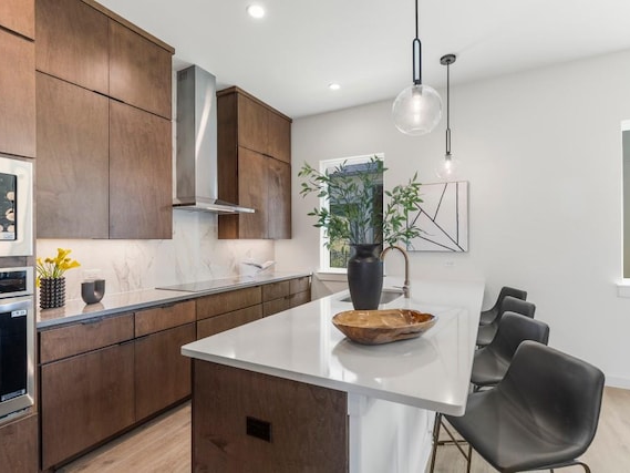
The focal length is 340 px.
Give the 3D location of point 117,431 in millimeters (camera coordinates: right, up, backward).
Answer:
(-1246, -1236, -2189)

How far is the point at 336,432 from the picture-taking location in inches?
40.4

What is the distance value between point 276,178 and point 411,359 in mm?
3429

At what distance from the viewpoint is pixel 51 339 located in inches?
73.5

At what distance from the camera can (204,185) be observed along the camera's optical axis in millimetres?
3337

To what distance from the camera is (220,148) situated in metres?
3.79

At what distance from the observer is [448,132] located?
131 inches

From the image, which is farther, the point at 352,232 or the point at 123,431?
the point at 123,431

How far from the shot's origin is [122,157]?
255cm

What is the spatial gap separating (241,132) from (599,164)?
3477mm

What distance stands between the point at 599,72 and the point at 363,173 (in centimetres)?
281

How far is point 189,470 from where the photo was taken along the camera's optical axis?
1946mm

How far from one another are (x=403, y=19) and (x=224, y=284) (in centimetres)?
268

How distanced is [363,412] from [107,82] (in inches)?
107

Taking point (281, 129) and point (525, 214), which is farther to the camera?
point (281, 129)

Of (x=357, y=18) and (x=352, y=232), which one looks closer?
(x=352, y=232)

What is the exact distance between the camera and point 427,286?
3057 millimetres

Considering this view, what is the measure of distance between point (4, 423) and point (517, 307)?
287 centimetres

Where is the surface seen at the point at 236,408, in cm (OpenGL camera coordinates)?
(-28, -61, -122)

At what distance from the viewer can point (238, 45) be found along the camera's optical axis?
2872 millimetres

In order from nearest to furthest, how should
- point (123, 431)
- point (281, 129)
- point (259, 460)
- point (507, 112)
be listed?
point (259, 460) < point (123, 431) < point (507, 112) < point (281, 129)

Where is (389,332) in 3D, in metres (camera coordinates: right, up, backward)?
(0.28, -0.37, -1.28)

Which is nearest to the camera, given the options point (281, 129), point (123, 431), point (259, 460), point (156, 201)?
point (259, 460)
